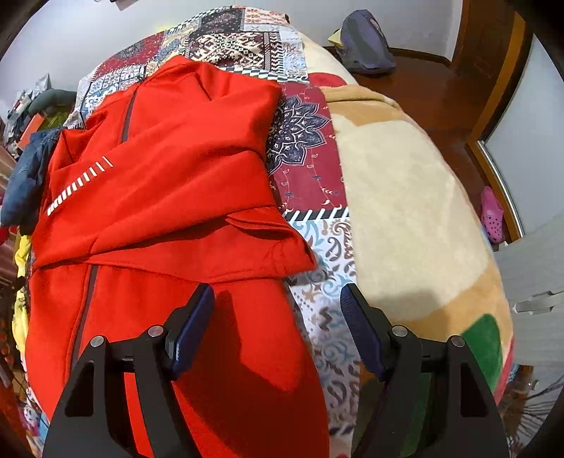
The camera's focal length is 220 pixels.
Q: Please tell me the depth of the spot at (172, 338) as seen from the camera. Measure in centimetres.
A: I'd say 7 centimetres.
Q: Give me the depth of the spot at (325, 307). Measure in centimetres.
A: I'd estimate 14 centimetres.
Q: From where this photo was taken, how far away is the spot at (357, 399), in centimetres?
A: Maybe 10 centimetres.
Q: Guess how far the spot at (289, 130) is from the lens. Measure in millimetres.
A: I'd estimate 209 millimetres.
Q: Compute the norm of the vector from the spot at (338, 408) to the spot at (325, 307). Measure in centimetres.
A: Best guess: 7 centimetres.
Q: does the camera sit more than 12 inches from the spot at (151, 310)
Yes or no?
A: no
